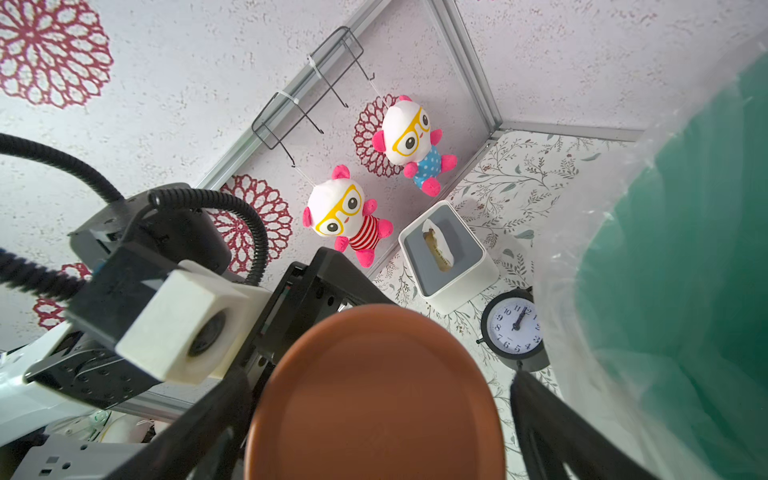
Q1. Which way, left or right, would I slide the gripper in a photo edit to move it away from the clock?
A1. left

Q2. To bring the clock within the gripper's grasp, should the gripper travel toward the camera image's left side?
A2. no

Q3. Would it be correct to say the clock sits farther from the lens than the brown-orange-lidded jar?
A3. yes

